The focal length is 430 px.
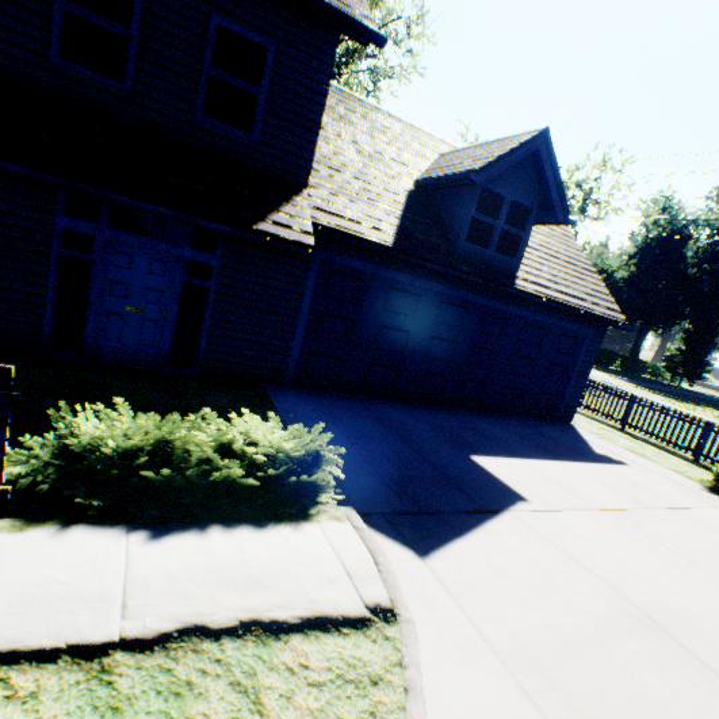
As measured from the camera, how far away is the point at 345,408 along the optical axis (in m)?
9.06

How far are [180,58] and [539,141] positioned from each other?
24.8 feet

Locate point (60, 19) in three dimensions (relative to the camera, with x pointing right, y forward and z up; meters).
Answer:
(-4.33, 6.74, 4.92)

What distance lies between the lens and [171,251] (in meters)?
8.01

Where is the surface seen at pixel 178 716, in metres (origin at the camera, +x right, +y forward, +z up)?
(-0.98, 2.31, -1.94)

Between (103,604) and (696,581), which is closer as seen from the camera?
(103,604)

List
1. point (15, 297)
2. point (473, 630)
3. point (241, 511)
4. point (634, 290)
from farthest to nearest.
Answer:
point (634, 290) → point (15, 297) → point (241, 511) → point (473, 630)

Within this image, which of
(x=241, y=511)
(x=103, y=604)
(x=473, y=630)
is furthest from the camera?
(x=241, y=511)

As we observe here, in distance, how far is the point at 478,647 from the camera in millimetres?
3334

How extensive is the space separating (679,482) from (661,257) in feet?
180

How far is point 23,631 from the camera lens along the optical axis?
260 cm

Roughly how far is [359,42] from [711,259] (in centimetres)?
6703

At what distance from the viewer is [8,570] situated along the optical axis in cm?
301

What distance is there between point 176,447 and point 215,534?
95 centimetres

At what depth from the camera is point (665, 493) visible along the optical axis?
876cm

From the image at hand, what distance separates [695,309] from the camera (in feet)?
189

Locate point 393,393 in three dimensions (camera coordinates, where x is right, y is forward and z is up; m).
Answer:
(0.86, 10.74, -0.86)

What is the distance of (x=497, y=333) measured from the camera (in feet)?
37.9

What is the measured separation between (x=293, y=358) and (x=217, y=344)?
5.15 feet

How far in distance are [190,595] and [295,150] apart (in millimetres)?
7707

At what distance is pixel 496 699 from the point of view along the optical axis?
291 centimetres

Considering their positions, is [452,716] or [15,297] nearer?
[452,716]

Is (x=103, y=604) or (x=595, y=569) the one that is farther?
(x=595, y=569)
